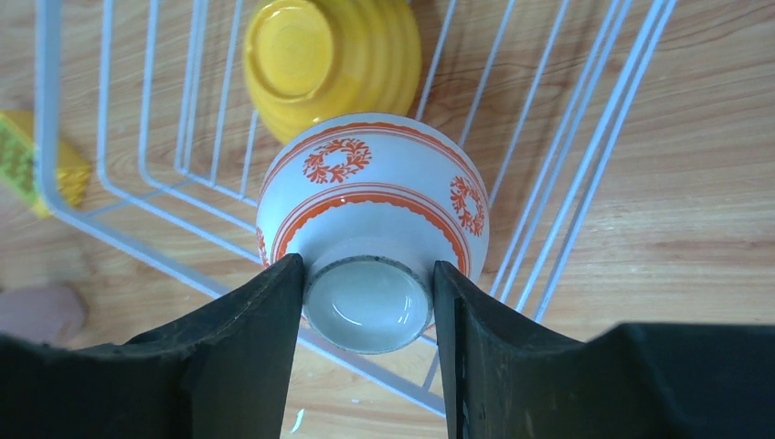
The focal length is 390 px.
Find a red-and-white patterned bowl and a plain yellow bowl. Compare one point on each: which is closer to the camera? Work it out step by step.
Red-and-white patterned bowl: at (372, 200), depth ≈ 14.0 cm
Plain yellow bowl: at (332, 49), depth ≈ 20.7 cm
Depths: 14.0 < 20.7
Closer: red-and-white patterned bowl
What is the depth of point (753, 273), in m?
0.224
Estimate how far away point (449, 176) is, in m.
0.154
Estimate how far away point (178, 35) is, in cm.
32.9
